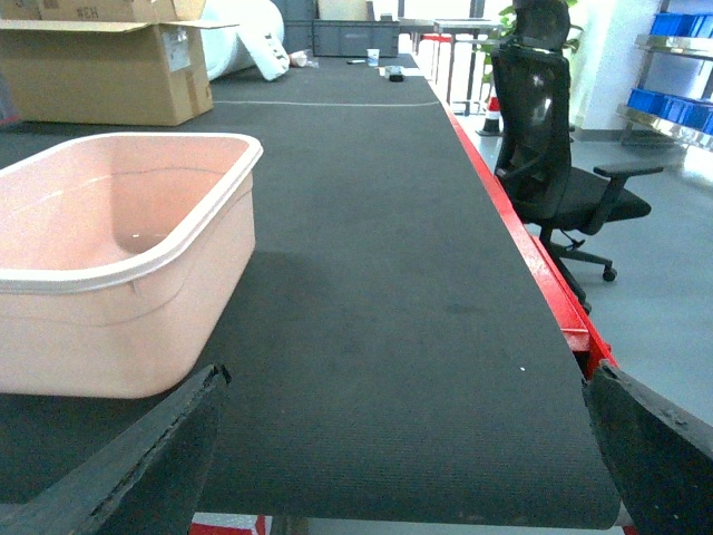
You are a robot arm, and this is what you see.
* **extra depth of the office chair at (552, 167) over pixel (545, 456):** 133 cm.
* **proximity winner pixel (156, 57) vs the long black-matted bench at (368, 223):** The long black-matted bench at (368, 223).
